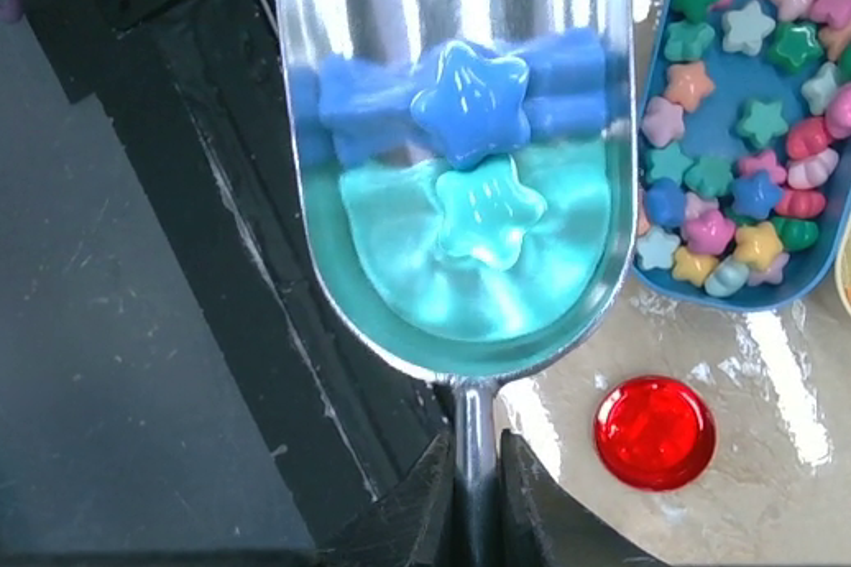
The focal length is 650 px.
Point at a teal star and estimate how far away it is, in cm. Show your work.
Position in the image: (763, 124)
Edges: (746, 104), (778, 135)
Size in pixels = sqrt((778 - 746)^2 + (135 - 104)^2) = 45 px
Physical size: about 2.1 cm
Distance from the camera = focal length * physical size / size in pixels = 650 * 2.1 / 45 = 30.3 cm
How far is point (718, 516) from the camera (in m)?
0.363
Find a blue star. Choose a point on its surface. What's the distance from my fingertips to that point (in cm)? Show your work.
Where the fingertips would meet: at (480, 441), depth: about 14.9 cm
Blue star: at (470, 115), depth: about 10.9 cm
Ahead = object depth - fingertip depth = 10.9 - 14.9 = -4.0 cm
Right of the fingertips: about -0.1 cm
Down from the fingertips: about -6.0 cm
Straight-line distance = sqrt(ahead^2 + right^2 + down^2) = sqrt((-4.0)^2 + (-0.1)^2 + (-6.0)^2) = 7.2 cm
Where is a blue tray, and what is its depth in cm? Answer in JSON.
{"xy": [745, 78], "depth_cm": 31.2}
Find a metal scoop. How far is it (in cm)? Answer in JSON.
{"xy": [368, 25], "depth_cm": 11.0}
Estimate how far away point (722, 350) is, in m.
0.346
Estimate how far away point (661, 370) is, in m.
0.354
